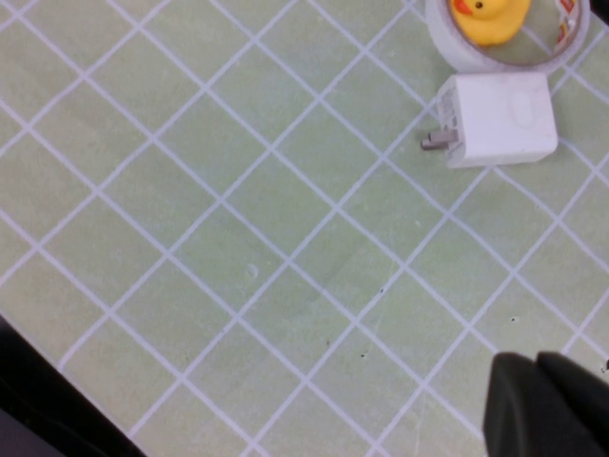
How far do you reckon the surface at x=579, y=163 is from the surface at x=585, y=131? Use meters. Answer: 0.020
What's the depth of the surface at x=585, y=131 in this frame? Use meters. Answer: 0.341
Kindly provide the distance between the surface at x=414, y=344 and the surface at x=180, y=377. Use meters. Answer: 0.122
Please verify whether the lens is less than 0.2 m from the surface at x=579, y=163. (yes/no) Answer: no
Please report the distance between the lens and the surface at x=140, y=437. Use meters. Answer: 0.279
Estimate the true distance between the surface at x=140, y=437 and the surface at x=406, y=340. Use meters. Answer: 0.142
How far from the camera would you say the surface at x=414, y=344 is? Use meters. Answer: 0.305
